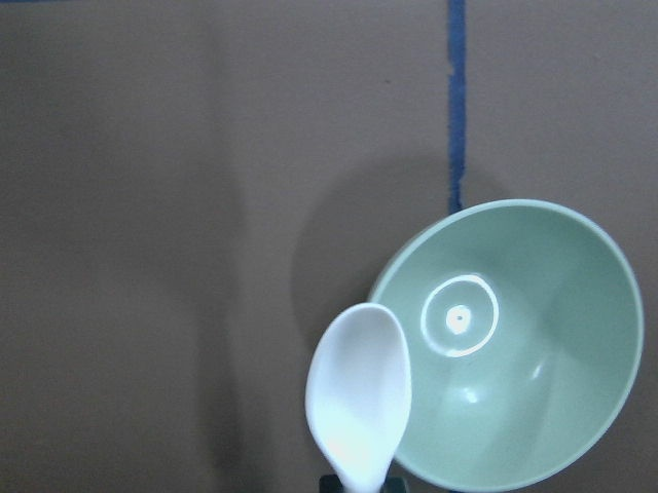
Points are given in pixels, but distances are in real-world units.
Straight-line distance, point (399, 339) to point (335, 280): 102 millimeters.
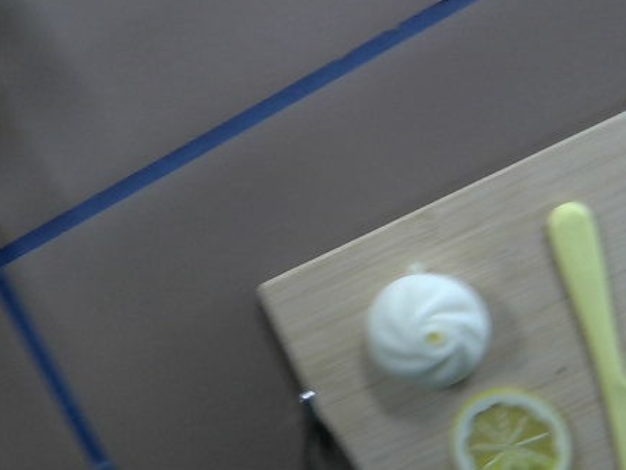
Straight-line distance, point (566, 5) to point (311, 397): 253 millimeters.
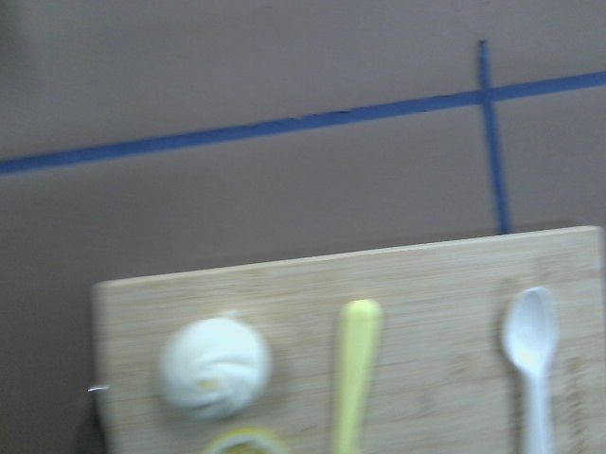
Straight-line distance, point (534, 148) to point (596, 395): 181 millimeters.
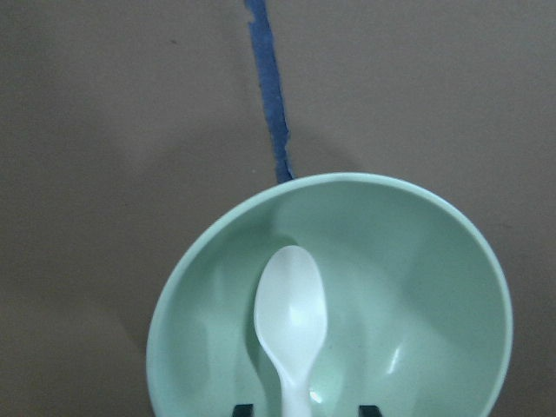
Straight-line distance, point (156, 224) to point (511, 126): 175 millimeters.
